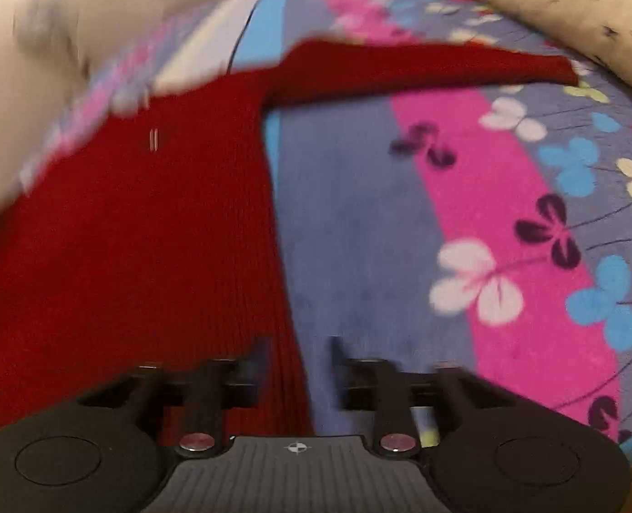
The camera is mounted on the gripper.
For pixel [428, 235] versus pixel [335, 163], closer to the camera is pixel [428, 235].
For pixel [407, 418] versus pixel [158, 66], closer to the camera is pixel [407, 418].
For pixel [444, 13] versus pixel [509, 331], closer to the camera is pixel [509, 331].
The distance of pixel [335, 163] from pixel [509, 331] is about 21.3 centimeters.
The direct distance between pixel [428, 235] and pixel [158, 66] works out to 87.1 centimeters.
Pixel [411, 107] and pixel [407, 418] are 35.6 centimeters apart.
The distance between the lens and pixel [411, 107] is 34.6 centimeters.
